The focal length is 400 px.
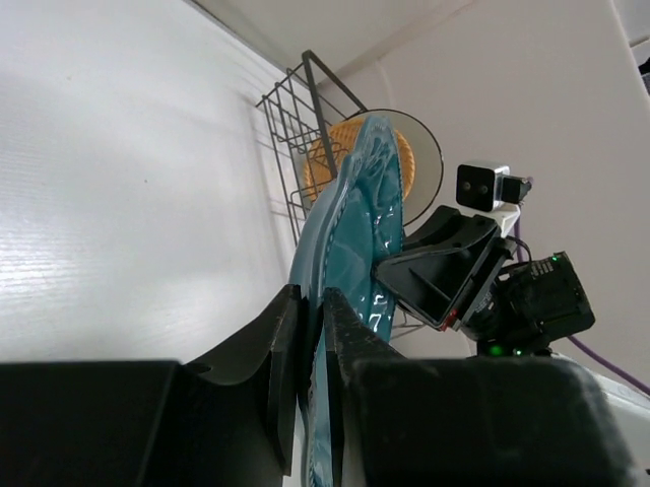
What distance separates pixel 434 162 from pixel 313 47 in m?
0.349

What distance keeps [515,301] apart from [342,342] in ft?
1.023

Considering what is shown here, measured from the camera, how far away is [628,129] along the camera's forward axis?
650 millimetres

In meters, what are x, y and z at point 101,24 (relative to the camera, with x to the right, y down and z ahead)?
(-0.214, -0.212, 0.370)

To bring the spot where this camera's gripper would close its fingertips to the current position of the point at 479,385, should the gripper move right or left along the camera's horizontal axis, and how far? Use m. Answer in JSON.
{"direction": "right", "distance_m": 0.018}

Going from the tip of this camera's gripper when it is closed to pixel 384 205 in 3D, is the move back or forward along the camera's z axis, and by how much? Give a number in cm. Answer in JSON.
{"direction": "forward", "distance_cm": 10.8}

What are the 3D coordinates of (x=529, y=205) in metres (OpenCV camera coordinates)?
(0.369, -0.081, 0.723)

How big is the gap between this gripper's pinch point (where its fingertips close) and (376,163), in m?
0.106

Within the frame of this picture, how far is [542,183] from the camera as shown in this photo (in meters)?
0.710

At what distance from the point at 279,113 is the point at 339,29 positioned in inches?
9.23

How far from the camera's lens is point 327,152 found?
49.3cm

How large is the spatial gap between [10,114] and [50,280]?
0.120m

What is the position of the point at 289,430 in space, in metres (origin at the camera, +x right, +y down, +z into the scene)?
(-0.009, 0.044, 0.096)

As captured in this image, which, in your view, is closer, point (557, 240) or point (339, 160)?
point (339, 160)

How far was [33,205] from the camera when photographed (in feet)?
0.876

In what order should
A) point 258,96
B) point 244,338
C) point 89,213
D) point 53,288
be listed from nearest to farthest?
1. point 244,338
2. point 53,288
3. point 89,213
4. point 258,96

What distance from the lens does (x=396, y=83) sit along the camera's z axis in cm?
83.1

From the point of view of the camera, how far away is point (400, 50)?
2.701 feet

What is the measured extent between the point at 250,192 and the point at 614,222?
0.601 meters

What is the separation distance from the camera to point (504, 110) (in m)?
0.735

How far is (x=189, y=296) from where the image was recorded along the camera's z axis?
0.368 metres

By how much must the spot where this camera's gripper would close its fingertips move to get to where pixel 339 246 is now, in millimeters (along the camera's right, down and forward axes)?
(12, -18, 55)

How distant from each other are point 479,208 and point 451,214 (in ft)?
0.123

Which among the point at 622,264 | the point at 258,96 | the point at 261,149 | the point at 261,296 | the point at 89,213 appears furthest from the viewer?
the point at 622,264

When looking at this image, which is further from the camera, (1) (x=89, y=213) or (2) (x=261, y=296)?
(2) (x=261, y=296)

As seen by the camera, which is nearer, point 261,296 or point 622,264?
point 261,296

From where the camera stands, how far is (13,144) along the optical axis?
0.268m
